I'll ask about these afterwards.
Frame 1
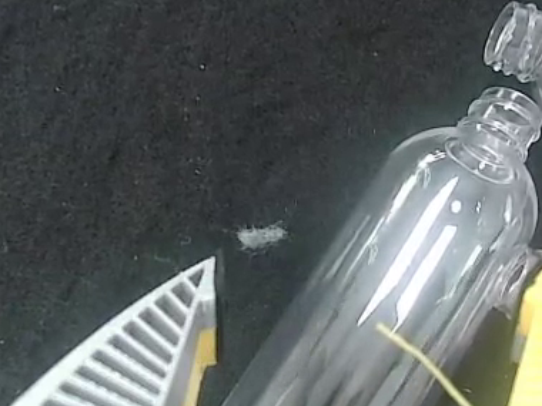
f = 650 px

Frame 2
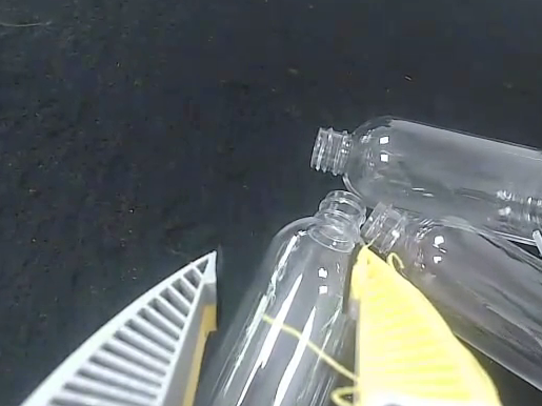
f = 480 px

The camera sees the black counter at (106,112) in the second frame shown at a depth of 234 millimetres.
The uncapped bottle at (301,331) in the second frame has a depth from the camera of 147 millimetres.
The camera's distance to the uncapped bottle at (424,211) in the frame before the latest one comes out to 147 millimetres.
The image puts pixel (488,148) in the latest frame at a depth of 203 millimetres.
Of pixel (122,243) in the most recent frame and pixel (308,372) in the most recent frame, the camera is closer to pixel (308,372) in the most recent frame.
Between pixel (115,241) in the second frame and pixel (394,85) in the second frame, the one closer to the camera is pixel (115,241) in the second frame.
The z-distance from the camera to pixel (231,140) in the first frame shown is 185 millimetres.
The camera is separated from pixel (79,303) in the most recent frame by 187 millimetres.
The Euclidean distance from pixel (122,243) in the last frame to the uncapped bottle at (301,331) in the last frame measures 92 millimetres.
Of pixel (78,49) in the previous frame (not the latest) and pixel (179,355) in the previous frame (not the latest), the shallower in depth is pixel (179,355) in the previous frame (not the latest).
